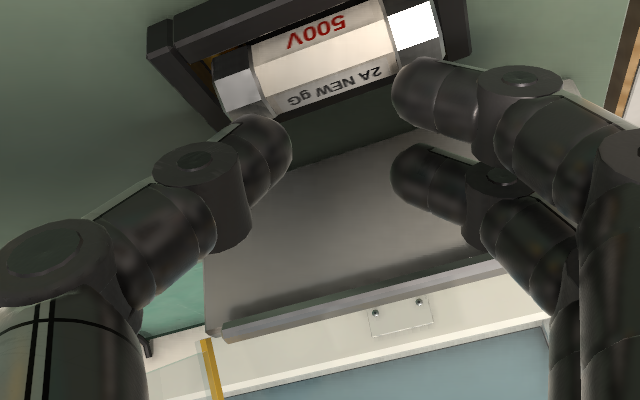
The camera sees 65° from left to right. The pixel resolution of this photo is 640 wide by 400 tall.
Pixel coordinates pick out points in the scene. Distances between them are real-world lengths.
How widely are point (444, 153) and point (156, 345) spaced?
602 millimetres

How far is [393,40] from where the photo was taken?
0.393 feet

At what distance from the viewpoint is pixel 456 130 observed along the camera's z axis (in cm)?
10.6

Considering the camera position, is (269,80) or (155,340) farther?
(155,340)

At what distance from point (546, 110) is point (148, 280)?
7.7 centimetres

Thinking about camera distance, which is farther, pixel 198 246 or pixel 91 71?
pixel 91 71

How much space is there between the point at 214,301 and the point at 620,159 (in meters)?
0.147

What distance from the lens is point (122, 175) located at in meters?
0.187

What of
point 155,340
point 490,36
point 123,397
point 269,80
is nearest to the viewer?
point 123,397

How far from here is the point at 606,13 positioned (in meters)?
0.153

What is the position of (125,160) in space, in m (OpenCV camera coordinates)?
(-0.070, -0.014, 0.180)

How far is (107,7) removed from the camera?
12.5 centimetres

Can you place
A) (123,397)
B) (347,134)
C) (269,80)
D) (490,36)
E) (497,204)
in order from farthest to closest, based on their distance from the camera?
1. (347,134)
2. (490,36)
3. (269,80)
4. (497,204)
5. (123,397)

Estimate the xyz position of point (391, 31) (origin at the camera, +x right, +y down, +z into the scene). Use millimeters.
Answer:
(17, -40, 119)

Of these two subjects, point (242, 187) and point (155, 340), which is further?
point (155, 340)

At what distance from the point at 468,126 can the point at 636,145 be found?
0.111 ft

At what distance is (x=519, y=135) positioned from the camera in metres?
0.090

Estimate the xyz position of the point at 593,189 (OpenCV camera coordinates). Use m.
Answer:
(0.041, -0.002, 0.075)

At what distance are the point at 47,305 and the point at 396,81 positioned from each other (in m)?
0.083

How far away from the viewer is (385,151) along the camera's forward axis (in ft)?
0.617

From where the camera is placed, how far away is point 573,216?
3.23 inches

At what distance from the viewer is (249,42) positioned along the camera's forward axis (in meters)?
0.137
